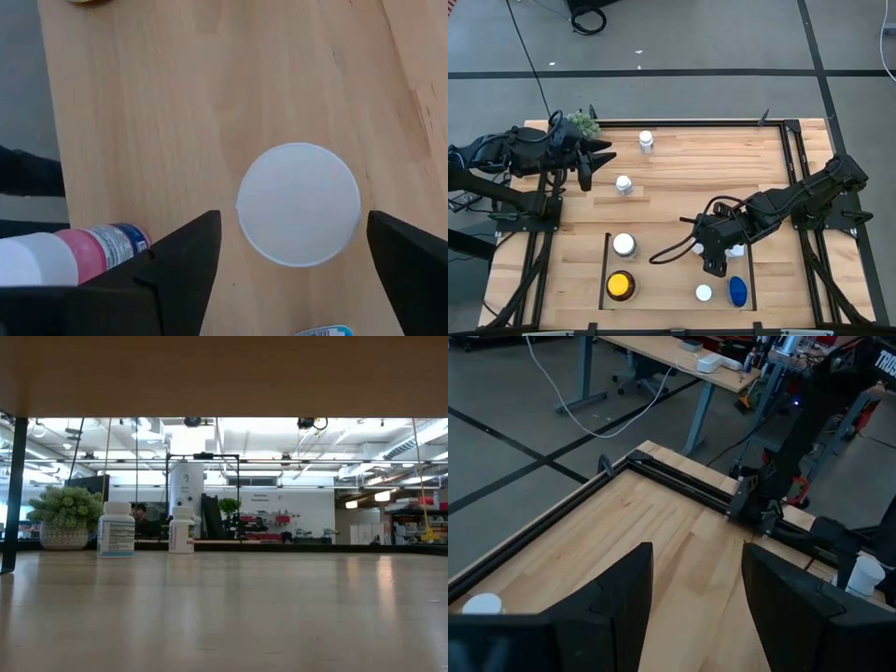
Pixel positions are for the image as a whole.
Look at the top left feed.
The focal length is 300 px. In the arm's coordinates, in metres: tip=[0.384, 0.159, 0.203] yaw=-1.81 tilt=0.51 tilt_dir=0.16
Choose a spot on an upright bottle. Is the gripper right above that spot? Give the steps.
Upright bottle: pixel (299, 204)
Where the gripper would land: (299, 222)
Gap right in the image ~ 0.001 m
Gap up in the image ~ 0.006 m
Image right, in the arm's axes = (cos(yaw), sin(yaw)) = (cos(-1.81), sin(-1.81)) = (-0.237, -0.972)
Image up, in the arm's axes = (-sin(yaw), cos(yaw)) = (0.972, -0.237)
Move = gap right * image right + gap up * image up = 0.001 * (-0.237, -0.972) + 0.006 * (0.972, -0.237) = (0.006, -0.002) m
New position = tip + move = (0.384, 0.159) + (0.006, -0.002) = (0.390, 0.157) m
Length of the move = sqrt(0.006**2 + (-0.002)**2) = 0.006 m
Lined up (within 0.02 m)? 0.006 < 0.02, so yes
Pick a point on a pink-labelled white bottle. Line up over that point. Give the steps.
Pink-labelled white bottle: pixel (58, 254)
Where the gripper would land: (299, 222)
Gap right in the image ~ -0.096 m
Gap up in the image ~ -0.014 m
Image right, in the arm's axes = (cos(yaw), sin(yaw)) = (cos(-1.81), sin(-1.81)) = (-0.237, -0.972)
Image up, in the arm's axes = (-sin(yaw), cos(yaw)) = (0.972, -0.237)
Move = gap right * image right + gap up * image up = -0.096 * (-0.237, -0.972) + (-0.014) * (0.972, -0.237) = (0.009, 0.097) m
New position = tip + move = (0.384, 0.159) + (0.009, 0.097) = (0.393, 0.256) m
Length of the move = sqrt(0.009**2 + 0.097**2) = 0.097 m
Lined up to begin with (within 0.02 m)? 0.097 >= 0.02, so no
